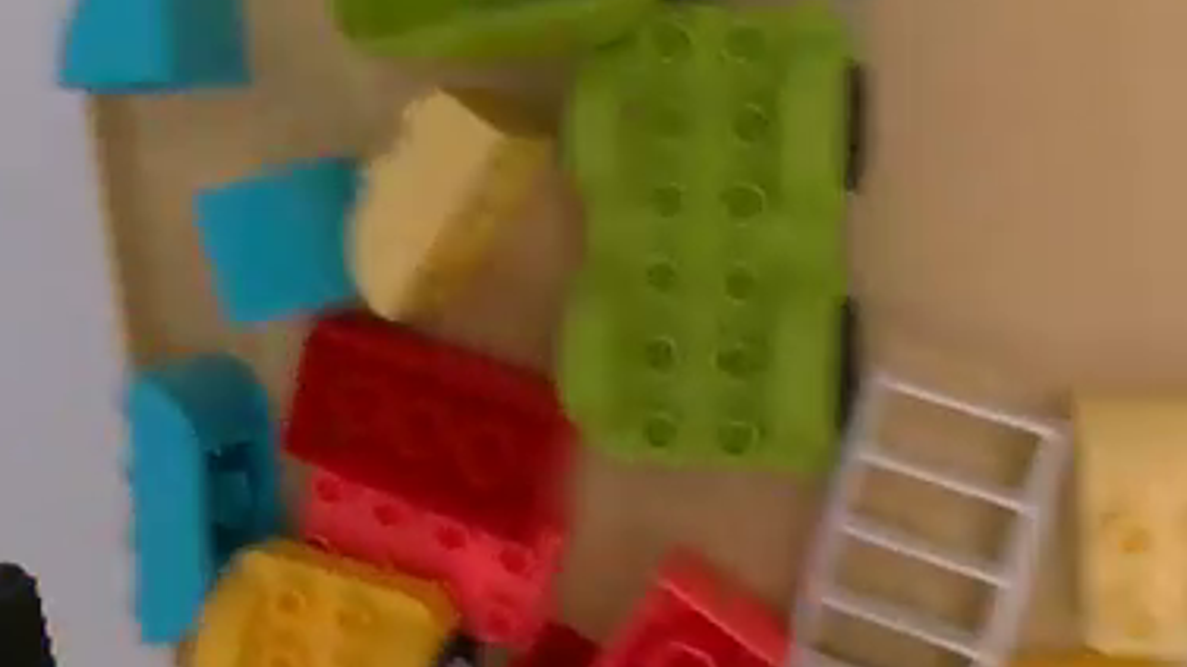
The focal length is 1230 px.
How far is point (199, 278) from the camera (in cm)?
31.5
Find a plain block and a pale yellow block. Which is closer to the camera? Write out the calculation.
Plain block: at (1169, 517), depth ≈ 23.2 cm
Pale yellow block: at (442, 206), depth ≈ 25.9 cm
Compare the depths: 23.2 < 25.9
Closer: plain block
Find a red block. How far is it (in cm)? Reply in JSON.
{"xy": [423, 429], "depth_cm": 27.2}
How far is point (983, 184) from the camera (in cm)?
25.9
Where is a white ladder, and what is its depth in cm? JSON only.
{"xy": [927, 517], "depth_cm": 25.9}
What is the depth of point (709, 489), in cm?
27.7
